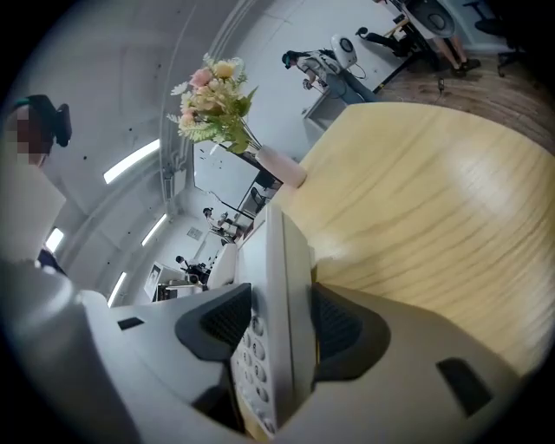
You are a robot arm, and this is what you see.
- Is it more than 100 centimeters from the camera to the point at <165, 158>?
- yes
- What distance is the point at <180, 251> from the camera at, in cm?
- Depth: 464.0 centimeters.
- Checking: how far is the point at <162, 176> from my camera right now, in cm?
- 268.5 centimeters, roughly.
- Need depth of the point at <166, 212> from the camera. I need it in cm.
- Estimated at 406.4 centimeters.
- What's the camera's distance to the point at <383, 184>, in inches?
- Approximately 4.5 inches.
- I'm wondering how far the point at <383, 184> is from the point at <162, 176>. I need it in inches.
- Just about 167.9 inches.
